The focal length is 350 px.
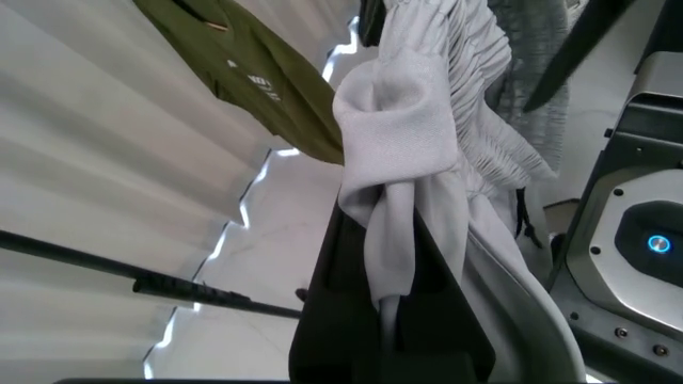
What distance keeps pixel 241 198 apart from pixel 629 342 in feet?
4.985

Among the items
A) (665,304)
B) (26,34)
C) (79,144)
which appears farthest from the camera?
(79,144)

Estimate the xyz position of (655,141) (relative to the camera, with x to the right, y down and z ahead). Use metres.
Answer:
(0.307, -0.052, 0.337)

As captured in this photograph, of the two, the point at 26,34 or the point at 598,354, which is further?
the point at 26,34

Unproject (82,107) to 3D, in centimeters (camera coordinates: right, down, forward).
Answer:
(-79.2, -26.6, 104.4)

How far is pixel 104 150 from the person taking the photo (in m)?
1.107

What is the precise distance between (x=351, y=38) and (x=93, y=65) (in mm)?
1168

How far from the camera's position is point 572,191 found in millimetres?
1003

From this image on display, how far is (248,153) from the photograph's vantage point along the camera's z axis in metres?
1.599

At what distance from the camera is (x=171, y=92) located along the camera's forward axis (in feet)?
4.037

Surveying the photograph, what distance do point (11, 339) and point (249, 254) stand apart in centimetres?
79.3

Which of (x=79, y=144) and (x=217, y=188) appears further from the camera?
(x=217, y=188)

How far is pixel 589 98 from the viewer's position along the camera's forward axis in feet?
3.572

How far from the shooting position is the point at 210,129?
1406 mm

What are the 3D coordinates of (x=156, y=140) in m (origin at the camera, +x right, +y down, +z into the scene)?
(-0.676, -0.196, 1.255)

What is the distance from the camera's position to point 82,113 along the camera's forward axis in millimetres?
1047

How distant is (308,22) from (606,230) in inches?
61.34

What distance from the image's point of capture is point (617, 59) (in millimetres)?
1097

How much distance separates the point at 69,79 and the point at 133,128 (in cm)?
22.9

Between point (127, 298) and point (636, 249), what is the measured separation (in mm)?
1521

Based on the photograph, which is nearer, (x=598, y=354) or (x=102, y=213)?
(x=598, y=354)

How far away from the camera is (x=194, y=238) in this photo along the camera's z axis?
1501 millimetres

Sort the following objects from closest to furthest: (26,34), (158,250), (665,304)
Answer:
(665,304)
(26,34)
(158,250)
